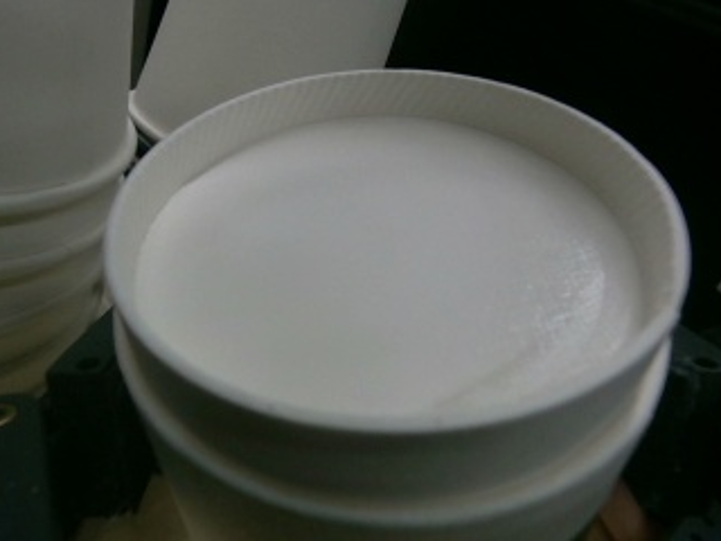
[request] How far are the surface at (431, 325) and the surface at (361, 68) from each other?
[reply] 115 mm
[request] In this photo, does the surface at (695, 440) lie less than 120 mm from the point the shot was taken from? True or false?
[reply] True
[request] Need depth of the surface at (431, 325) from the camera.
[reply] 72 mm
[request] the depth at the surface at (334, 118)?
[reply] 106 mm
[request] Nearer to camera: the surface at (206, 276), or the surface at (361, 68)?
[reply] The surface at (206, 276)
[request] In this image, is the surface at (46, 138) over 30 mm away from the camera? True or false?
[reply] True
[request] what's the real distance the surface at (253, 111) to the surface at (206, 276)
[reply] 38 mm
